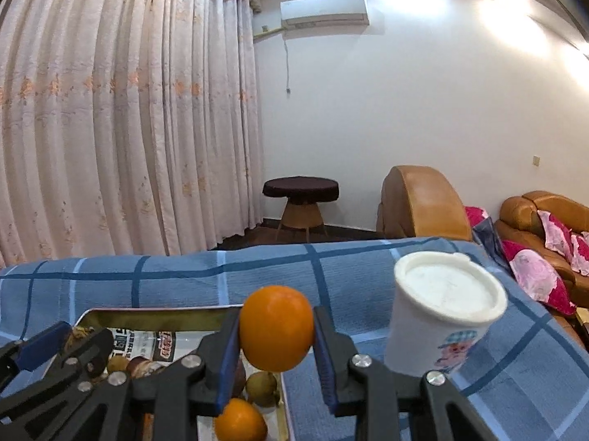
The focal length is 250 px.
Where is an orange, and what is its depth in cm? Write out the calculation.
Location: (276, 322)
Opposite edges: (239, 328), (313, 328)
Apparent size = 313 − 239 = 74 px
Real size ≈ 3.2 cm
Distance = focal length × real size / apparent size = 250 × 3.2 / 74 = 10.8 cm
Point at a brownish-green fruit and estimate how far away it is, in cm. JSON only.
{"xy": [262, 389], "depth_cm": 16.2}
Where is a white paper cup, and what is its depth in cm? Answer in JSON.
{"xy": [446, 302], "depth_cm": 13.8}
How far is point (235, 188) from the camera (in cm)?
205.4
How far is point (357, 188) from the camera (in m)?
2.244
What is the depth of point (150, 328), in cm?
22.8
